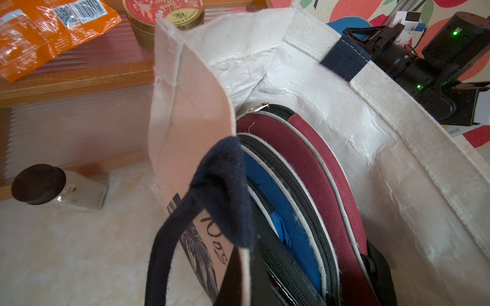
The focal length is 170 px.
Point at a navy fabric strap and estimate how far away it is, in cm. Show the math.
Pixel: (347, 58)
Opposite edges: (332, 47), (360, 70)
Size in pixels = sqrt((360 - 332)**2 + (70 - 47)**2) = 36 px
Real size ~ 3.1 cm
Depth = focal length * real size / size in pixels = 170 * 3.1 / 36 = 14.6 cm
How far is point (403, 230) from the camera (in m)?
0.152
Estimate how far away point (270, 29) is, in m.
0.133
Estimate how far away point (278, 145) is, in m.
0.143
